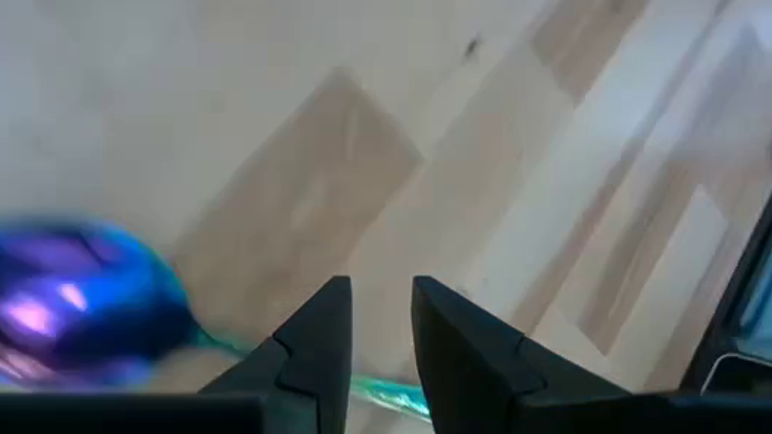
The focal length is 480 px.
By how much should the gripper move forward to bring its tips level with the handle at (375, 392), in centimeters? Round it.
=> about 4 cm
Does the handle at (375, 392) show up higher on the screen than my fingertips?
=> no
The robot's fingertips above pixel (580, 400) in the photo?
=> yes
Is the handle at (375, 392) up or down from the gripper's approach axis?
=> down
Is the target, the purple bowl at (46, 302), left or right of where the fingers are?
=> left
